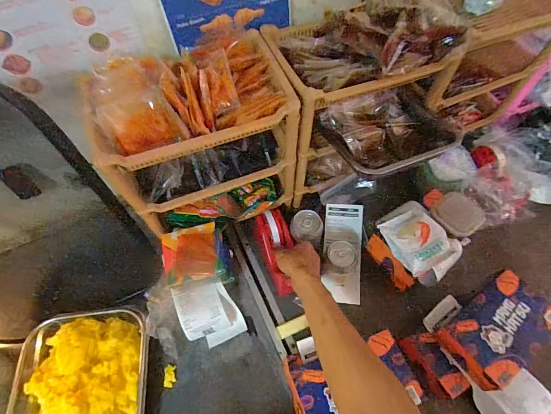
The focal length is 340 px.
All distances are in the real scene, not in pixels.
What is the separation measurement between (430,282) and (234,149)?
0.430 m

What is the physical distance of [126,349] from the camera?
57.5 cm

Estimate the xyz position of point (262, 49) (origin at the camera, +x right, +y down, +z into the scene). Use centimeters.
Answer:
(-2.0, -24.9, 53.4)

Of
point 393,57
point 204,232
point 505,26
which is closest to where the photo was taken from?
point 393,57

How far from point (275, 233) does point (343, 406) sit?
332mm

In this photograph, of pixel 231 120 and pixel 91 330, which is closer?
pixel 231 120

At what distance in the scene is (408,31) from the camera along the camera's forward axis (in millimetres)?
510

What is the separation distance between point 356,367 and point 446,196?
39.0cm

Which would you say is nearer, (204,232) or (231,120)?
(231,120)

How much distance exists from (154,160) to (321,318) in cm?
31.4

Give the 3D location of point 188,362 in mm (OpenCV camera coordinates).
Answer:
(-156, 278, 607)

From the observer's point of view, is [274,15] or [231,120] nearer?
[231,120]

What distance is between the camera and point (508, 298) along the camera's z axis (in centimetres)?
56.6

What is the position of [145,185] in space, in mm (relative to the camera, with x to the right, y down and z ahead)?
(-213, -35, 551)

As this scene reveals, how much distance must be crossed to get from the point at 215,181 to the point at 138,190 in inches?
5.10

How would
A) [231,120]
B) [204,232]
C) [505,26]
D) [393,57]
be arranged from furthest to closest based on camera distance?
[505,26]
[204,232]
[393,57]
[231,120]

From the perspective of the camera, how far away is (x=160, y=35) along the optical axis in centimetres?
50.6

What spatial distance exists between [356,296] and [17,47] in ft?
2.220

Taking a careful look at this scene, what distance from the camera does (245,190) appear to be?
743 millimetres

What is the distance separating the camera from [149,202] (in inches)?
21.99

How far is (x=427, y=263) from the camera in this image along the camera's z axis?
0.573 meters

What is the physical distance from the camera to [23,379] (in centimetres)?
57.8

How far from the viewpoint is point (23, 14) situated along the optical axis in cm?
43.7
